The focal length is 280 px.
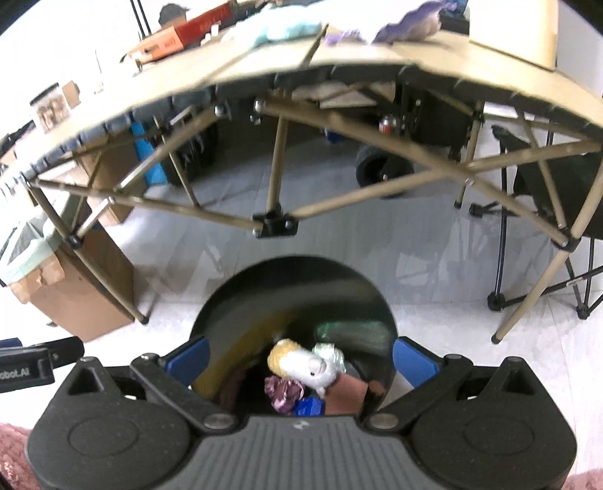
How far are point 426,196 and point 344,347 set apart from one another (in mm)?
558

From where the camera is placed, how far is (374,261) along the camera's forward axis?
0.66 meters

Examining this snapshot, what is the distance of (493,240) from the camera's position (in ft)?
2.15

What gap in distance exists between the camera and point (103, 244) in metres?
0.62

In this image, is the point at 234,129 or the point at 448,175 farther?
the point at 234,129

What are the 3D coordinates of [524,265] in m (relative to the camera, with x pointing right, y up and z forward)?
(0.605, -0.040, 0.584)

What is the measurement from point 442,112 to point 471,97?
2.546 feet

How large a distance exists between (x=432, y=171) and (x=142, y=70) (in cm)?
63.9

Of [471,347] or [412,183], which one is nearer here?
[412,183]

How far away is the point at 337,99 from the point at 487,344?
0.69 metres

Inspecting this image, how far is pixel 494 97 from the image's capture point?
105 millimetres

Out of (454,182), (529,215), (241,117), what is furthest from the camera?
(454,182)

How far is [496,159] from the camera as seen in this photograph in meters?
0.22

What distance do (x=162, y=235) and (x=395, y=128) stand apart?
2.562ft

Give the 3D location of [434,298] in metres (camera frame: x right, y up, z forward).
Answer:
(0.297, -0.114, 0.571)

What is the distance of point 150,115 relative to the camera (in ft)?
0.47

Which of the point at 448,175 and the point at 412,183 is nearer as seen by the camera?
the point at 448,175

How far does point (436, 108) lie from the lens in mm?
699

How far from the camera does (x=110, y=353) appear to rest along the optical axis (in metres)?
0.57

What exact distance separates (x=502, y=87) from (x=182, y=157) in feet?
2.84

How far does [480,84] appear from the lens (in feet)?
0.34

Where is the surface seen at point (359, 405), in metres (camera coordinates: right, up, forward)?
(0.100, -0.270, 0.416)

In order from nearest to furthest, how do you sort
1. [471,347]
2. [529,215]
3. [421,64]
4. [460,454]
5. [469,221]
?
[460,454], [421,64], [529,215], [471,347], [469,221]
